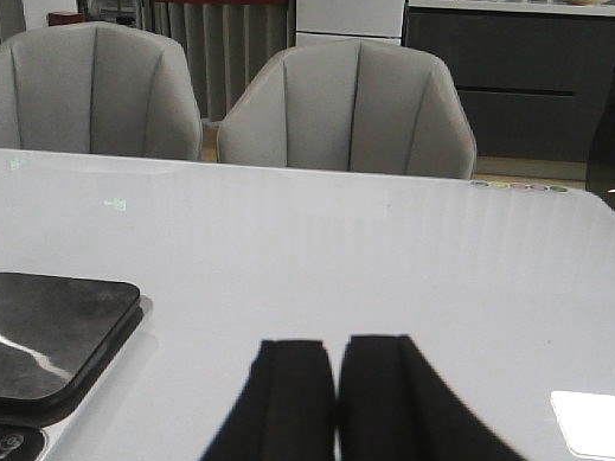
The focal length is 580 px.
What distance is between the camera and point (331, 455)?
0.282 ft

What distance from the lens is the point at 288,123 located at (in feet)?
3.797

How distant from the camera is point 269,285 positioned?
1.815 feet

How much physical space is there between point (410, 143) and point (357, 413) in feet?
3.446

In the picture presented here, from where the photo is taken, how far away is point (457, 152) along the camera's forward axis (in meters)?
1.019

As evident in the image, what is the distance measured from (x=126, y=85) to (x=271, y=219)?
2.084ft

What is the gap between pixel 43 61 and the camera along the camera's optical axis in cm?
117.7

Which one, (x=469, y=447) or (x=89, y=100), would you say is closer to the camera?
(x=469, y=447)

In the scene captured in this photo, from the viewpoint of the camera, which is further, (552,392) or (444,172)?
(444,172)

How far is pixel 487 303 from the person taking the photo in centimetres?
53.4

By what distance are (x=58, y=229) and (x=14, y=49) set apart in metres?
0.688

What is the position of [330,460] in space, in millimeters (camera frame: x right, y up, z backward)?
(3, -33, -84)

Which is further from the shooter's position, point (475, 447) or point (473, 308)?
point (473, 308)

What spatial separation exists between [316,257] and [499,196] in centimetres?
33.0

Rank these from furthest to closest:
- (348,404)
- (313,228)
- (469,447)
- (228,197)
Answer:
(228,197)
(313,228)
(348,404)
(469,447)

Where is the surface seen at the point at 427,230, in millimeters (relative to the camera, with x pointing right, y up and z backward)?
(141, 0, -685)

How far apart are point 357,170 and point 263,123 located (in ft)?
0.684

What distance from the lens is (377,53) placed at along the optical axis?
115.5 centimetres

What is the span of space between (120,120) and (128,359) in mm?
851

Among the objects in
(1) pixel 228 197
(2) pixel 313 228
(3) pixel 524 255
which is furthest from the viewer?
(1) pixel 228 197

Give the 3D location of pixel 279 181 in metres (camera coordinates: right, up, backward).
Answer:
(-0.040, 0.069, -0.828)

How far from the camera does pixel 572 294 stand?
555 mm

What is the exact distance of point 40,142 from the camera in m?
1.197
